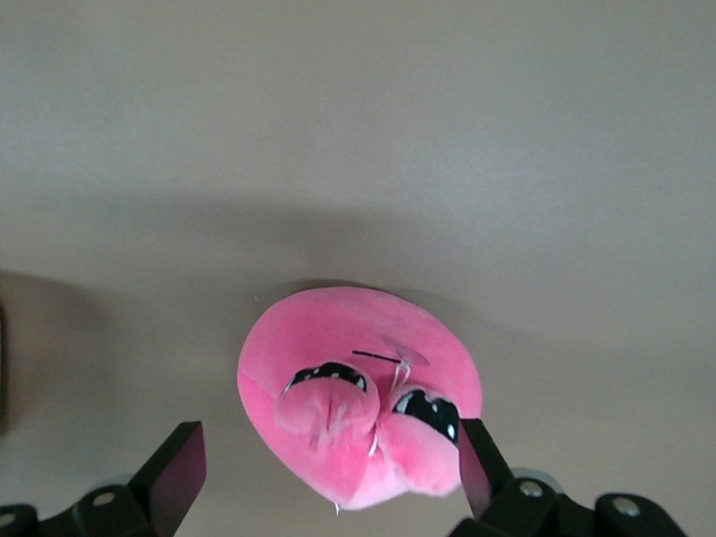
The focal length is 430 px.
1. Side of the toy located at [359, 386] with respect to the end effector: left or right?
Right
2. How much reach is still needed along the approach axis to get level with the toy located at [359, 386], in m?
0.080 m
